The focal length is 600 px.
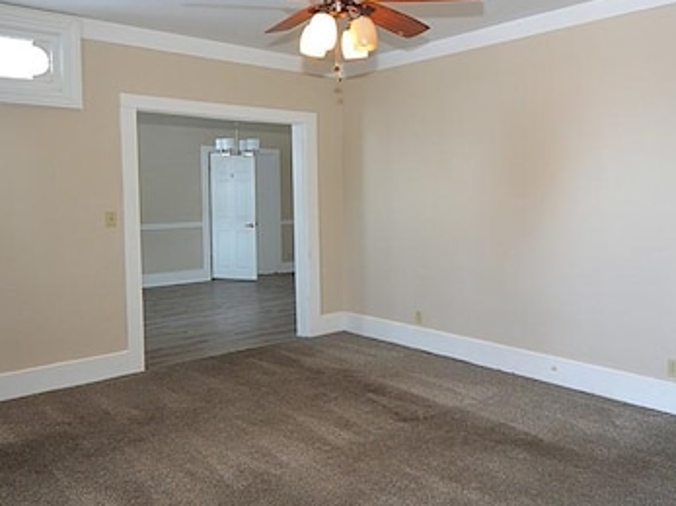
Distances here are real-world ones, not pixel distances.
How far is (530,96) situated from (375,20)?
1708 millimetres

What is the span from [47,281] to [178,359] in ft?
4.16

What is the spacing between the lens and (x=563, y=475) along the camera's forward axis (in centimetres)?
290

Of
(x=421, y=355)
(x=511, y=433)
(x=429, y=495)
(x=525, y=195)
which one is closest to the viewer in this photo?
(x=429, y=495)

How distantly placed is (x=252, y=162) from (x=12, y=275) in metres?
5.66

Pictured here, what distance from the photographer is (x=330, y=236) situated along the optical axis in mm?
6021

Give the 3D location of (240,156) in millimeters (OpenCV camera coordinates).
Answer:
(-1508, -1563, 9887)

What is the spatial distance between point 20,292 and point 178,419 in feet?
4.99

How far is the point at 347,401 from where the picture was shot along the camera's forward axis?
4119 millimetres

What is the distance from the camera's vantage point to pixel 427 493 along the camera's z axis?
285 cm

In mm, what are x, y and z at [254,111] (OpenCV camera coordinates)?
(-716, -1260, 5425)

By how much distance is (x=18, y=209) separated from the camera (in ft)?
14.7

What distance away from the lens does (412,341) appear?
5437 millimetres

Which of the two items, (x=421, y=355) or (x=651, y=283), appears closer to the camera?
(x=651, y=283)

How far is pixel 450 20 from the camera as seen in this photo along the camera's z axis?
13.9 ft

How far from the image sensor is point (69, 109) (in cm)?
460

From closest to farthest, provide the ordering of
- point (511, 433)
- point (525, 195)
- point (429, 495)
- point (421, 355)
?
point (429, 495) → point (511, 433) → point (525, 195) → point (421, 355)

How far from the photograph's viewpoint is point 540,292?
432 cm

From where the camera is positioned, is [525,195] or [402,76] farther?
[402,76]

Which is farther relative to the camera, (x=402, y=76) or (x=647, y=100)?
(x=402, y=76)

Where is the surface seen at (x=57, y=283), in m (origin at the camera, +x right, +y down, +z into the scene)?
(-1.97, 0.20, 4.67)

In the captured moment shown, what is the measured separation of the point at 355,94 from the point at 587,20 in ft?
8.21

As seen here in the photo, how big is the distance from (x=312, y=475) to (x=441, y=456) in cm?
68
